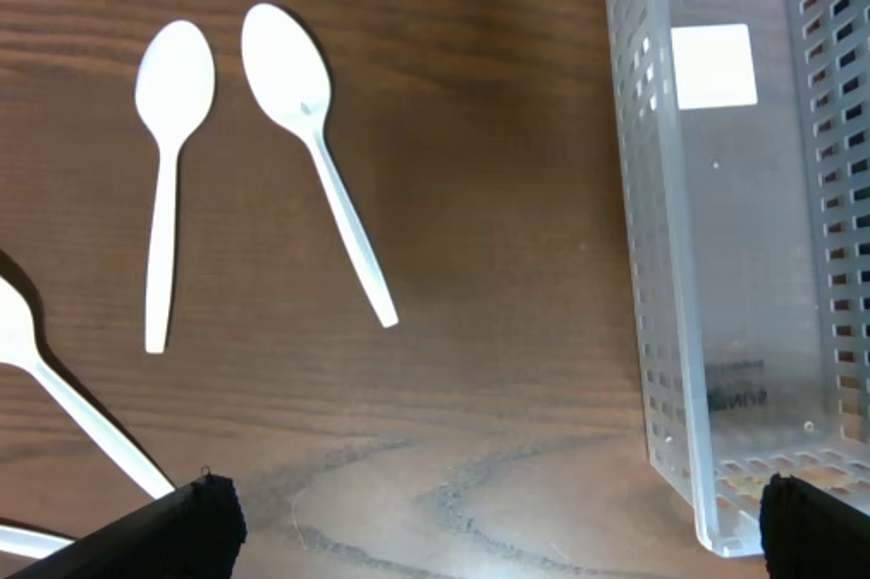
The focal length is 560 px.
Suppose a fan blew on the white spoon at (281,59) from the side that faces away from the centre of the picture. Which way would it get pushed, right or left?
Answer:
Right.
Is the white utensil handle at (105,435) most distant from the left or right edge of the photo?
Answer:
Right.
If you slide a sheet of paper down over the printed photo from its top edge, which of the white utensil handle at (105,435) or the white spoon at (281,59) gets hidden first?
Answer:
The white spoon.
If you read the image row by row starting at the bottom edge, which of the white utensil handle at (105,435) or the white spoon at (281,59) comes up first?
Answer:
The white utensil handle.
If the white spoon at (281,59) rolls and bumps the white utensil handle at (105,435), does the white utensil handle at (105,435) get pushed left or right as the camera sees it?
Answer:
Left.
